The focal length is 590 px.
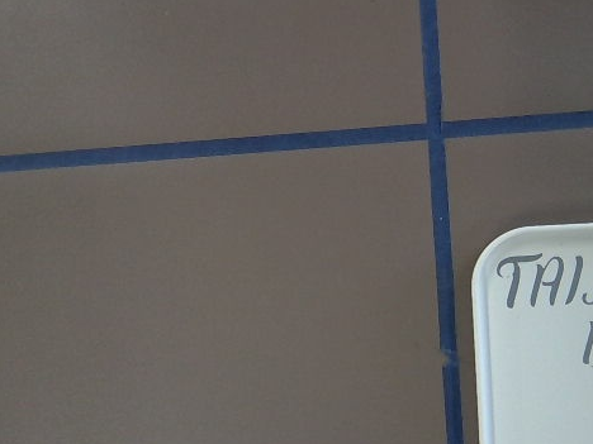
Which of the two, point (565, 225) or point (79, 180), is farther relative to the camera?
point (79, 180)

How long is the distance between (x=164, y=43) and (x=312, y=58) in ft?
0.297

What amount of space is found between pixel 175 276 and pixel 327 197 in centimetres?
10.5

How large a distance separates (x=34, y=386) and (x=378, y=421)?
0.216 meters

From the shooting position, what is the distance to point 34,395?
373 mm

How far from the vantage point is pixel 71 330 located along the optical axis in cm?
37.1

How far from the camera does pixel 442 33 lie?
1.144 ft

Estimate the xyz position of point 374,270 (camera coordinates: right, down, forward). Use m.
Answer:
(0.047, 0.029, 0.354)

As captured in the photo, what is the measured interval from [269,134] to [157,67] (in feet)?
0.260

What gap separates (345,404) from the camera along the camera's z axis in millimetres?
356

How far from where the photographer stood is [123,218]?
0.367m

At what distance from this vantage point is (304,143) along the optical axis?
1.170ft

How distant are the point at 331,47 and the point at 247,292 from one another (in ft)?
0.513

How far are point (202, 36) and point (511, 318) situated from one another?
0.823ft

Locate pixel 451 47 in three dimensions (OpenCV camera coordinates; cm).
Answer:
(9.2, -10.3, 34.8)

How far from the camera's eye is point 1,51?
1.223ft

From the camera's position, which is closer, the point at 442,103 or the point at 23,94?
the point at 442,103

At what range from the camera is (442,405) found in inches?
13.79

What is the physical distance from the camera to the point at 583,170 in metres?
0.342

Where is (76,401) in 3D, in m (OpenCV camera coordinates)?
(-0.137, 0.113, 0.371)
